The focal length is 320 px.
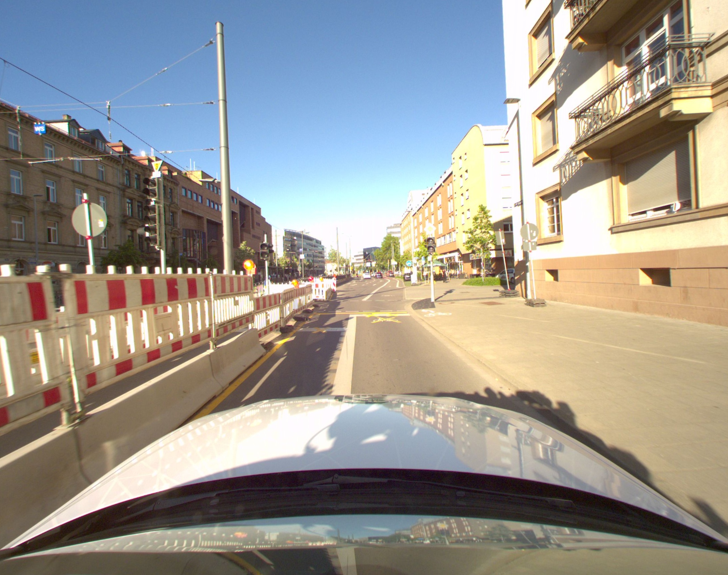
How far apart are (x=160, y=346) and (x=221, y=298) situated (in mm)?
1586

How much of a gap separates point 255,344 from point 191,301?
227cm

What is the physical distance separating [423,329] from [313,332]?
291cm

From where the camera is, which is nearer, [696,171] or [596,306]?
[696,171]

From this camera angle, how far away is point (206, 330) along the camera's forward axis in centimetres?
431

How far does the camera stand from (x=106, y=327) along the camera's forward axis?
2651mm

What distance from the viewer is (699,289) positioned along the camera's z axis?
7000 millimetres

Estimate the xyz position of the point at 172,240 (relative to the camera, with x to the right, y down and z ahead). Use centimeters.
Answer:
(-2955, -724, 4883)

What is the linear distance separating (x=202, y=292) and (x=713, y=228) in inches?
374

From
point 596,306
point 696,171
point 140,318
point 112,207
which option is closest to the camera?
point 140,318

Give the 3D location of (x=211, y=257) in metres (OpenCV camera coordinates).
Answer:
(-25.82, -5.08, 53.80)

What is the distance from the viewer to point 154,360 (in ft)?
10.6

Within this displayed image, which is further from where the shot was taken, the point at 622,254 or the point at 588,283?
the point at 588,283

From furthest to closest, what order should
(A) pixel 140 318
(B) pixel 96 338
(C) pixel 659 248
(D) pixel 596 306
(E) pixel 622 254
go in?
(D) pixel 596 306 > (E) pixel 622 254 > (C) pixel 659 248 > (A) pixel 140 318 > (B) pixel 96 338

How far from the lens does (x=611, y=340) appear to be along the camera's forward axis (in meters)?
5.97

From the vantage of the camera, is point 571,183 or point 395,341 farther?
point 571,183

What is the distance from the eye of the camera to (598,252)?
9.82 metres

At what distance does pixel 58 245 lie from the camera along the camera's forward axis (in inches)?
1174

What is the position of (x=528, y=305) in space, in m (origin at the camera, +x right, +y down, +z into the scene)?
(5.68, 0.60, 11.44)

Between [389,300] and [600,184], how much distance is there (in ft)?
35.7

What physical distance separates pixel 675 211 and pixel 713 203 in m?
1.03

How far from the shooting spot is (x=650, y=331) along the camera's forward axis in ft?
21.0

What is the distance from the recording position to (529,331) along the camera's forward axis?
7.16 meters
